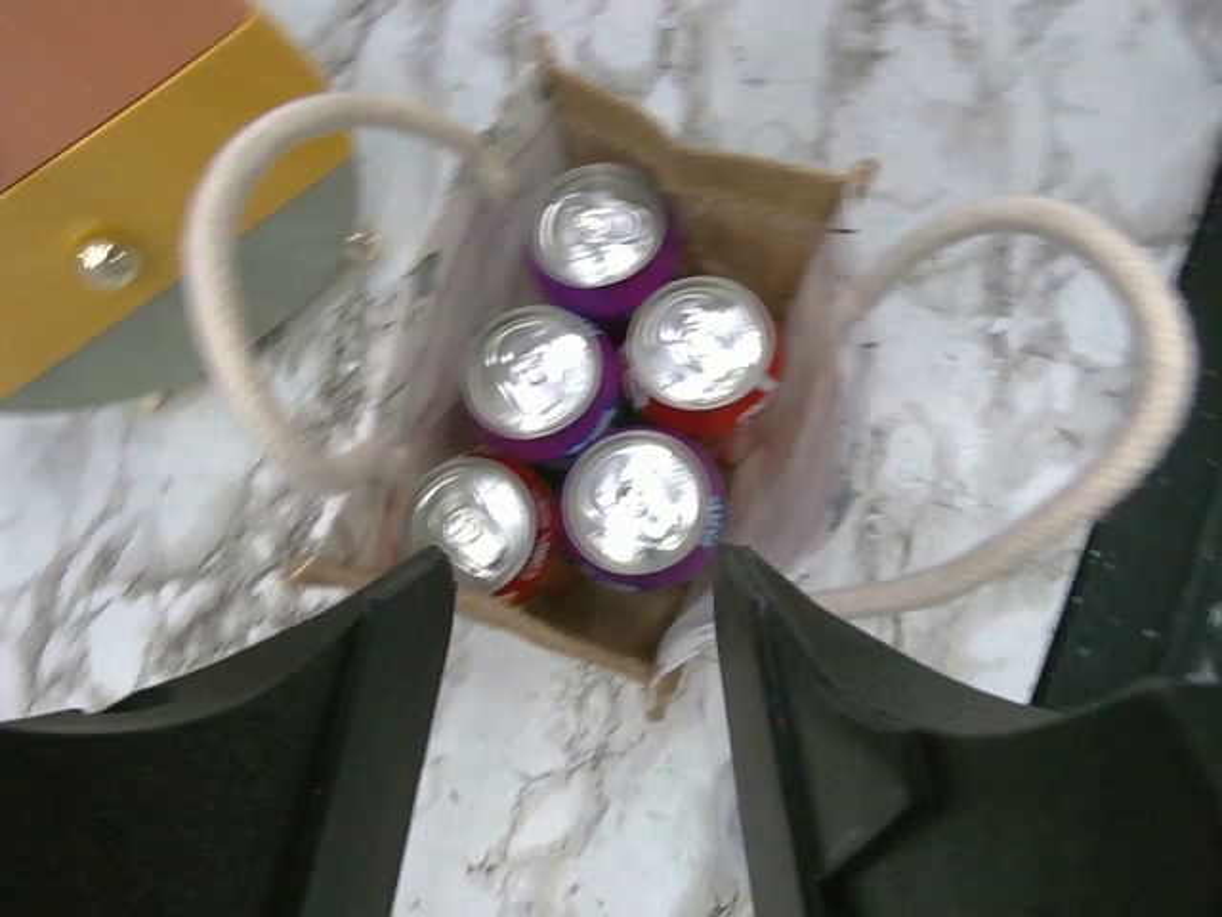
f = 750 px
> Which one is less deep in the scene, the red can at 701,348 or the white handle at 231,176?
the white handle
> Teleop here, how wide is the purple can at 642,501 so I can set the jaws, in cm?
~6.2 cm
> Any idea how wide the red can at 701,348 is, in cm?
~6.2 cm
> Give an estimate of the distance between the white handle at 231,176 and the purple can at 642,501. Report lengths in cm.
~16.7 cm
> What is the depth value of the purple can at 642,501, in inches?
~11.1 in
